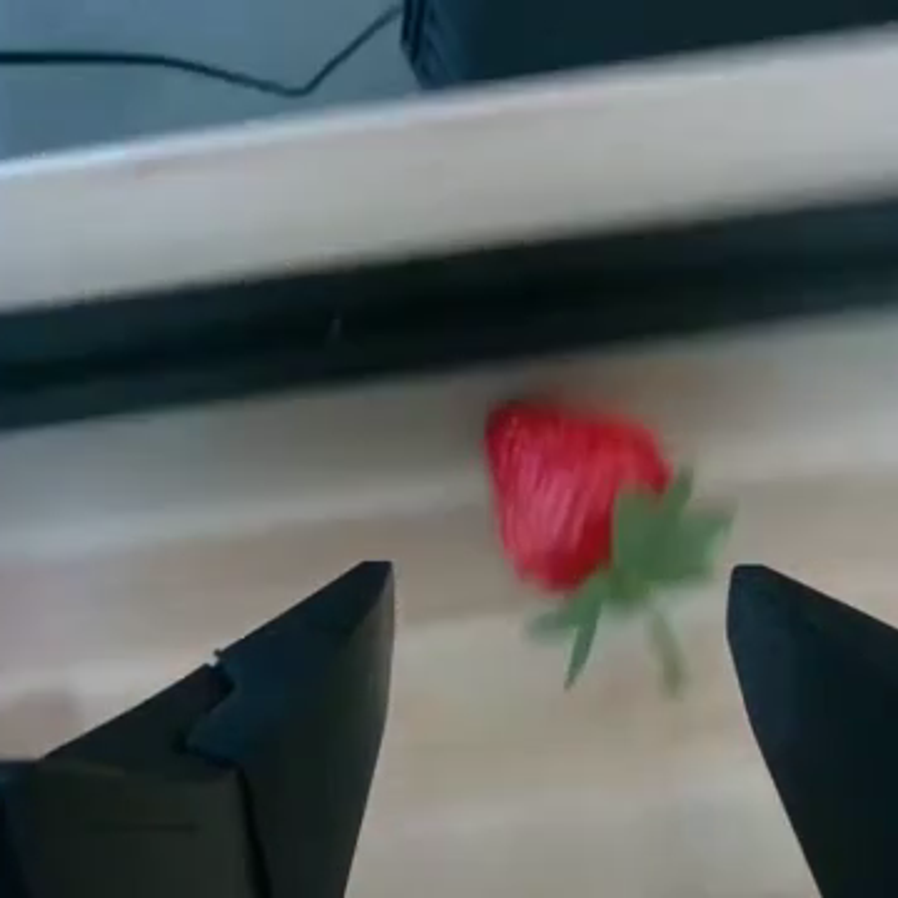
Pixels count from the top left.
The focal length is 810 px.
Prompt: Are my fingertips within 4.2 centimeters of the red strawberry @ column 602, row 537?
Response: no

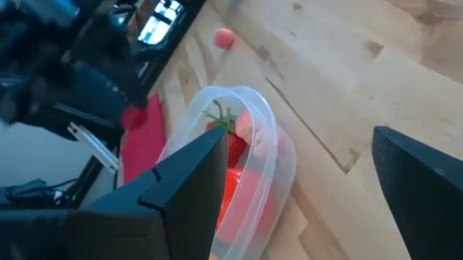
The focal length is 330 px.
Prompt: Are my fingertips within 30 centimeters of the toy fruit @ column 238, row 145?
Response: yes

